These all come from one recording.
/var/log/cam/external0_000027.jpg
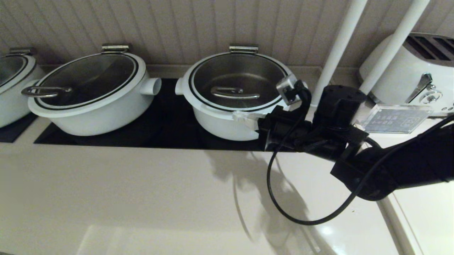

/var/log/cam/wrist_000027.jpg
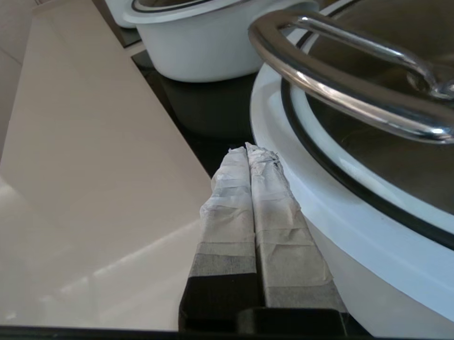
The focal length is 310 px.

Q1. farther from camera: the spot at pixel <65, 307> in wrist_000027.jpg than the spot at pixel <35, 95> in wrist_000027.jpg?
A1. no

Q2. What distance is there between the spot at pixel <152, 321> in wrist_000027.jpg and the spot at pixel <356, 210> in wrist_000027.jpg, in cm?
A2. 19.0

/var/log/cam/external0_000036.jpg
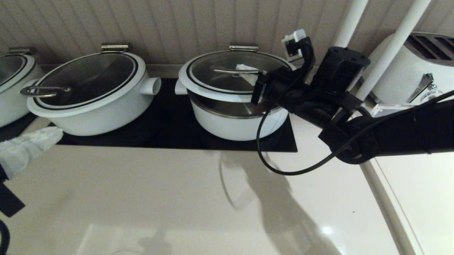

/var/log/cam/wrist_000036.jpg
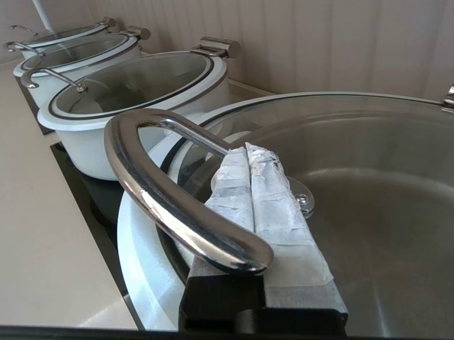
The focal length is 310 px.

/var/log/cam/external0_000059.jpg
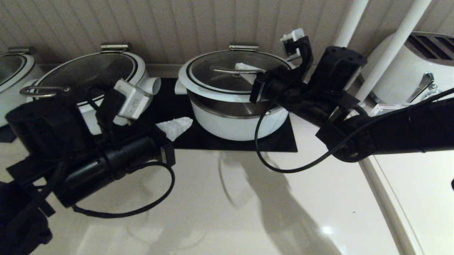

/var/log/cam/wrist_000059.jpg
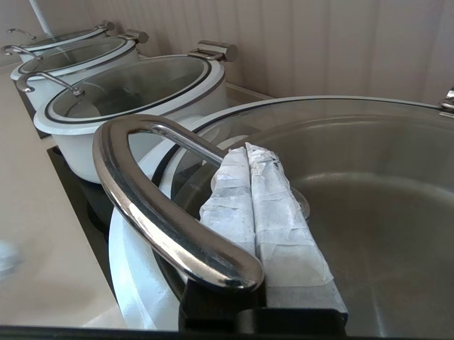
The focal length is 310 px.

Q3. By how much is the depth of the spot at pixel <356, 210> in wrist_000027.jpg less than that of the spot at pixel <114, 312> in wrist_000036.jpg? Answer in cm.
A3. 18.8

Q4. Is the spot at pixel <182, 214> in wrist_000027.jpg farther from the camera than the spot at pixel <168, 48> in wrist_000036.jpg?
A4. no

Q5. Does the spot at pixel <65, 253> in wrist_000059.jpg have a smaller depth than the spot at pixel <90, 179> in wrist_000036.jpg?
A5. yes

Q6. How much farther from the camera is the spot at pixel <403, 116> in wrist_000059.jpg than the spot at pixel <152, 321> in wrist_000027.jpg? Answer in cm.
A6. 6.6

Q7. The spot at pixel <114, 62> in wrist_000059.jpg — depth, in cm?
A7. 76.9

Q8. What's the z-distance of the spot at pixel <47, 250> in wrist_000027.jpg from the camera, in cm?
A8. 32.1

